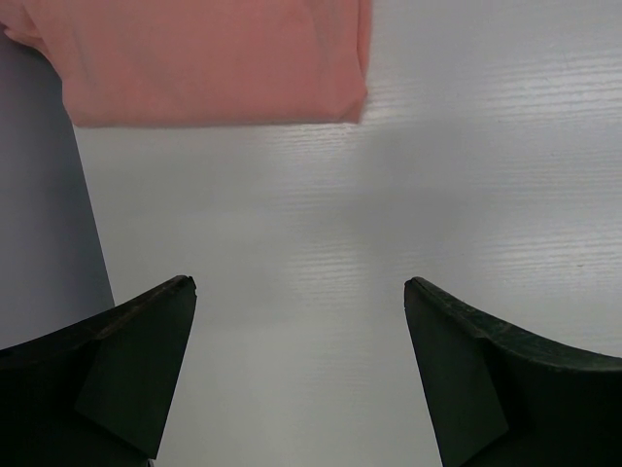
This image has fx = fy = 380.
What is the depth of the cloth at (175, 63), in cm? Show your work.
Actual span ~ 21.7 cm
Opposite edges: (51, 63), (366, 63)
Apparent span = 366 - 51 = 315 px
Distance from the camera = focal length * actual span / apparent span = 380 * 21.7 / 315 = 26.2 cm
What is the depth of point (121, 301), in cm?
32.2
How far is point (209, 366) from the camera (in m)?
0.325
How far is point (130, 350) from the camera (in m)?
0.097
